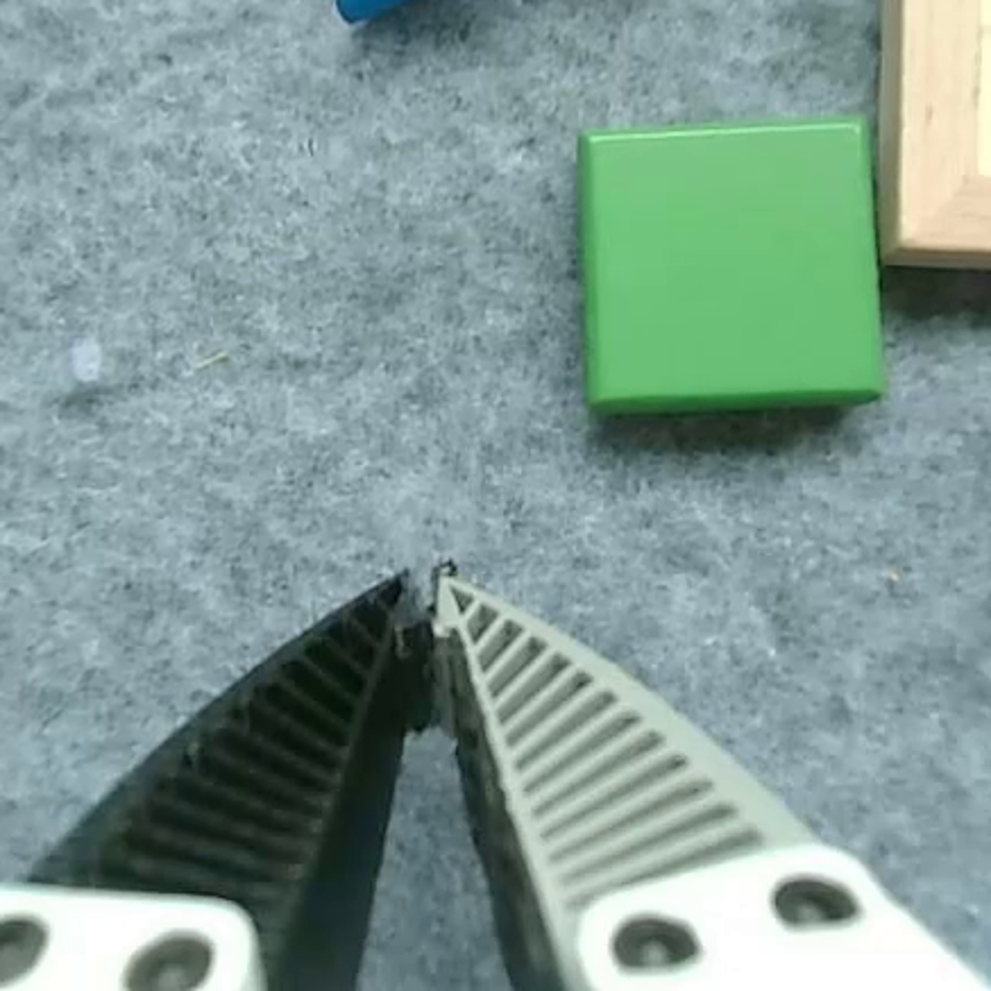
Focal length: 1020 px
The physical width of the green square comes out to 35 mm.
